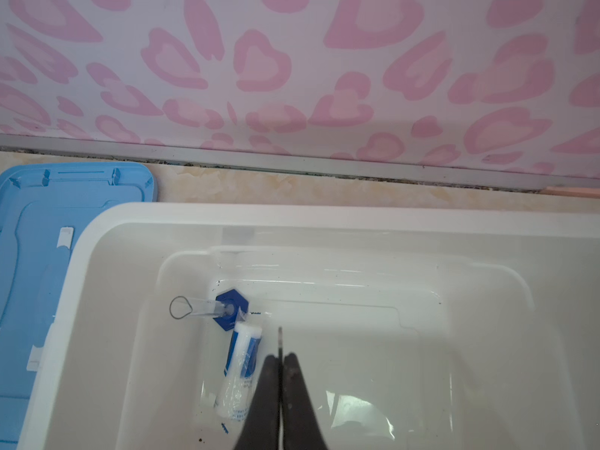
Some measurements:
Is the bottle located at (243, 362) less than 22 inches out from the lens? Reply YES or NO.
YES.
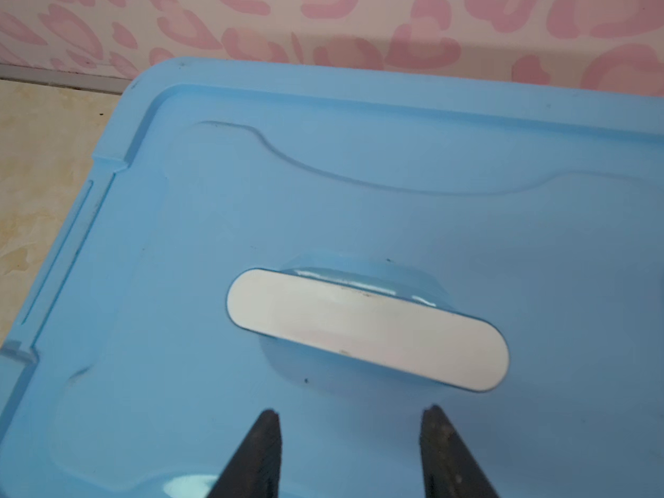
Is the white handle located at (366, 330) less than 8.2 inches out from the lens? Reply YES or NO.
YES.
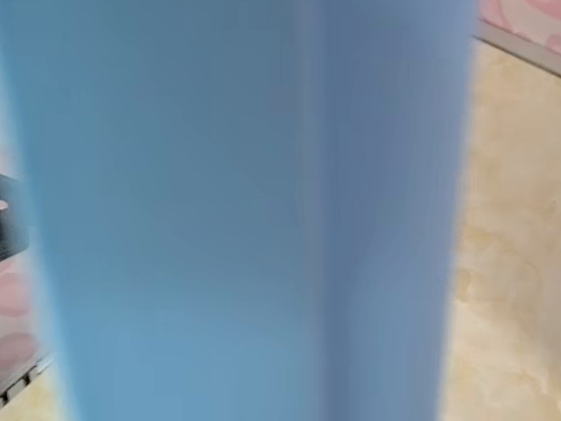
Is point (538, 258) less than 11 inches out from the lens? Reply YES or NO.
NO.
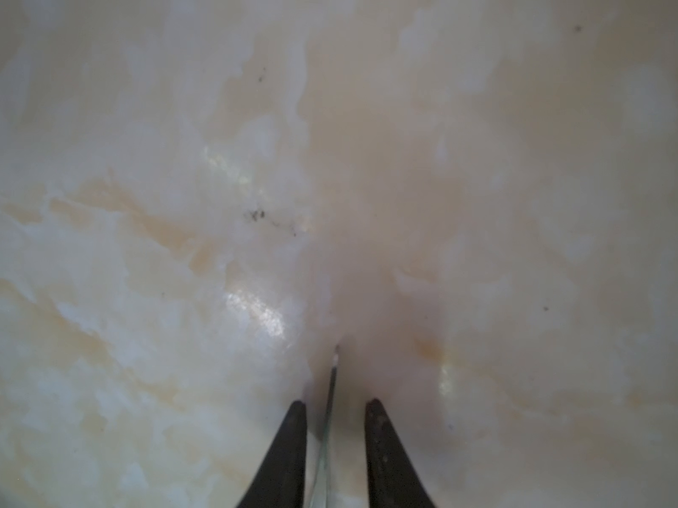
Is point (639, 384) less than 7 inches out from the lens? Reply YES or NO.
YES.
